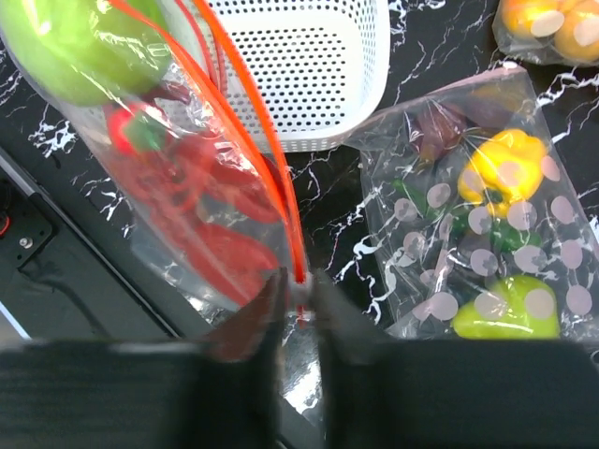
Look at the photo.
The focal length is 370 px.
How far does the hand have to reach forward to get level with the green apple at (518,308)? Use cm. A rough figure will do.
about 7 centimetres

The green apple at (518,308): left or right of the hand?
right

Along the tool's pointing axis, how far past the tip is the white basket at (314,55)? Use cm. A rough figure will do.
about 40 centimetres

